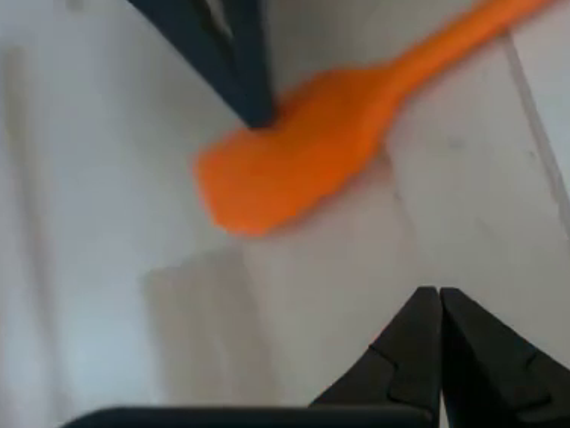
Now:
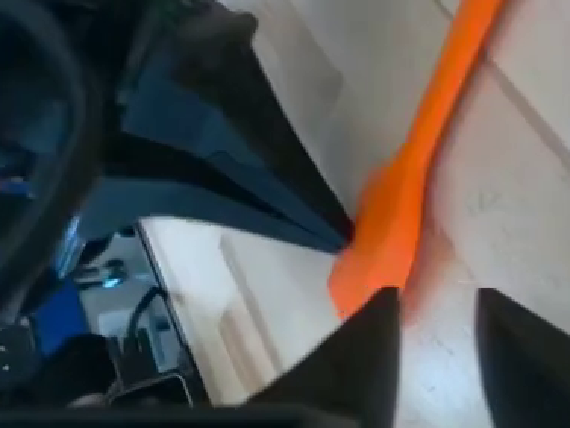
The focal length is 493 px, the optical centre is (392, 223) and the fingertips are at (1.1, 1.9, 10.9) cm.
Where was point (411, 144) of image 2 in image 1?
[396, 69]
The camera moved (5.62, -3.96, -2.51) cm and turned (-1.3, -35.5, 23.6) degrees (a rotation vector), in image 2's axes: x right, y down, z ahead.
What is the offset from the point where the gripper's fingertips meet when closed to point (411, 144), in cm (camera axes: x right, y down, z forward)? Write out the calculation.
Match in image 1: (396, 69)
Lens distortion: small
With the camera's turn undone = (396, 69) rotated by (1.3, 35.5, -23.6) degrees = (653, -30)
Parallax in x = 653 - 411 = 242 px
Pixels from centre = 653 - 392 = 261 px
Depth = (focal length * move right - pixels from centre * move ahead) / parallax = (493 * 5.62 - 261 * (-2.51)) / 242 = (2770.66 - (-655.11)) / 242 = 3425.77 / 242 = 14.2 cm
Right of the camera = (x - centre x) * depth / focal length = (411 - 392) * 14.2 / 493 = 0.5 cm
Down from the camera = (y - centre y) * depth / focal length = (144 - 223) * 14.2 / 493 = -2.3 cm
Offset = (right, down, depth) - fingertips = (0.5, -2.3, 14.2) - (1.1, 1.9, 10.9) = (-0.6, -4.2, 3.3) cm
Would the fingertips close on that exact spot? no
